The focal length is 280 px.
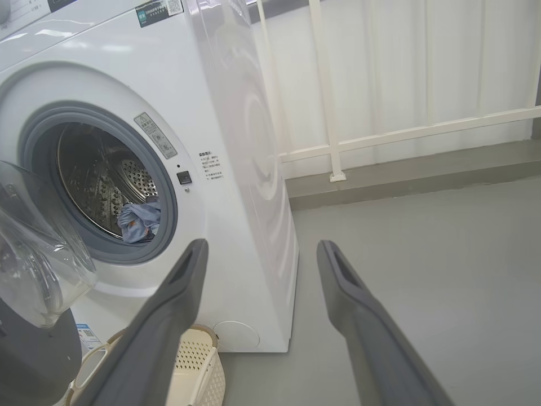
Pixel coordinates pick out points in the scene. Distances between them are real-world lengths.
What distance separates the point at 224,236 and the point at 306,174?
1.088 metres

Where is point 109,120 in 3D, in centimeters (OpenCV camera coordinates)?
(-26.9, -13.8, 45.4)

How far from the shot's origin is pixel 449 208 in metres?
1.074

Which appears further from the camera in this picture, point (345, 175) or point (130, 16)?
point (345, 175)

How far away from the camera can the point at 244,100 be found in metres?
0.568

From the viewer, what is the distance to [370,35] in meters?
1.237

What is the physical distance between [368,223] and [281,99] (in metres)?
0.734

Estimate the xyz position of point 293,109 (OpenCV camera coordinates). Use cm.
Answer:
(10.8, -45.8, 141.3)

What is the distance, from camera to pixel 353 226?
3.649 ft

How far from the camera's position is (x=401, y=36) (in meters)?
1.222

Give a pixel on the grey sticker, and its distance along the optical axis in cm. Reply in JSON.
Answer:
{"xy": [156, 136], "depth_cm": 45.7}

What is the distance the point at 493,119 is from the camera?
1213 millimetres

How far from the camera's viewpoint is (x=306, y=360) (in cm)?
61.4

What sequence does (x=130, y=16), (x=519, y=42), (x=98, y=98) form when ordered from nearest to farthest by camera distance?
(x=130, y=16), (x=98, y=98), (x=519, y=42)

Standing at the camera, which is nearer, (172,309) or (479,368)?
(172,309)

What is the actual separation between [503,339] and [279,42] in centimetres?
133.3

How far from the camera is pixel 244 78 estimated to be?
0.591 meters

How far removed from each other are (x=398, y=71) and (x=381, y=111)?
17.1cm
